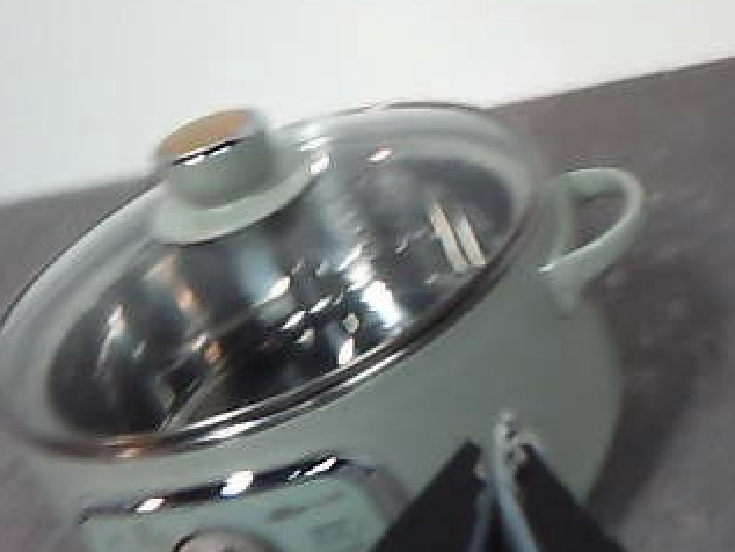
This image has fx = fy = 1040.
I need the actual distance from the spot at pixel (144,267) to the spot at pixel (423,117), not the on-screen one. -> ~150 millimeters.
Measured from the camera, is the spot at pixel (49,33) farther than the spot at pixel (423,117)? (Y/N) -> Y.
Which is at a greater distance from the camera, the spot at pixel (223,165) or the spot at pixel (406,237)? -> The spot at pixel (406,237).
